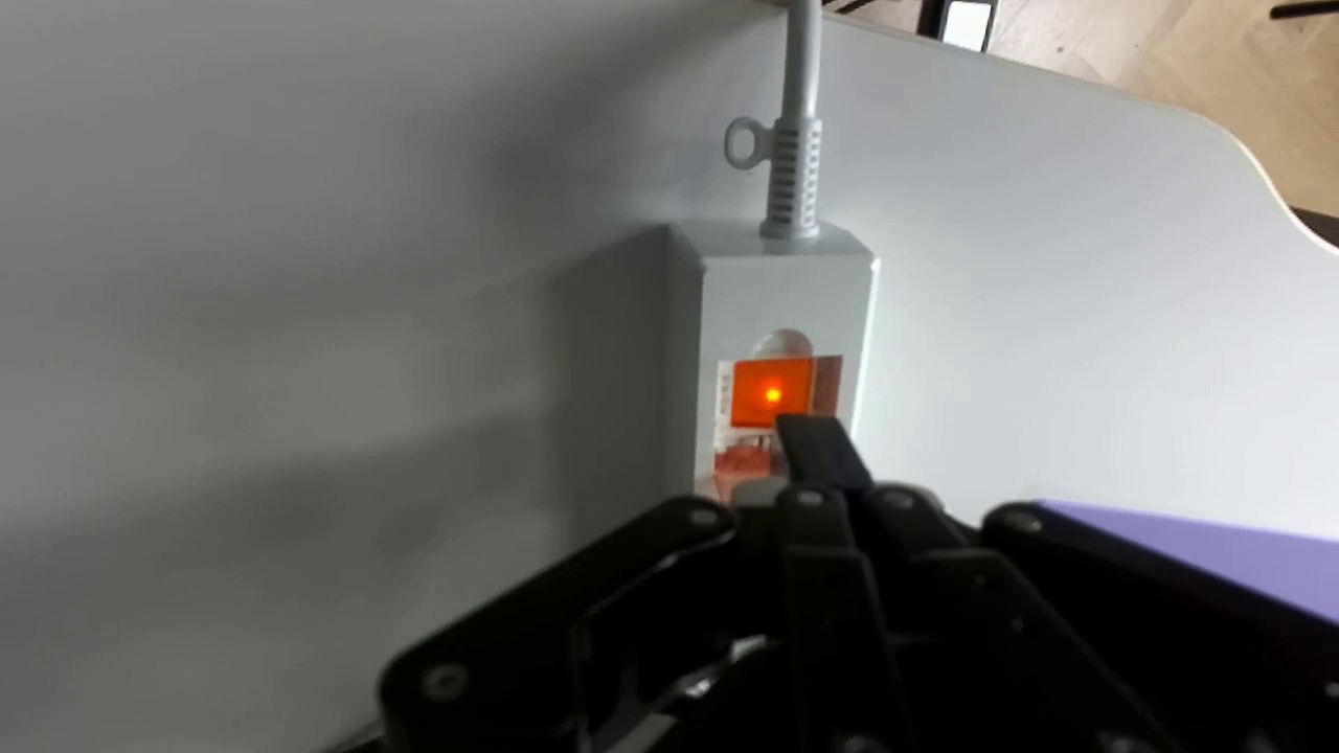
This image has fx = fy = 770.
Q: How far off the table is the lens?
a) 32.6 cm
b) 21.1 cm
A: b
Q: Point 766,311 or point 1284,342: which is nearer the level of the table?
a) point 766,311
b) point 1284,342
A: b
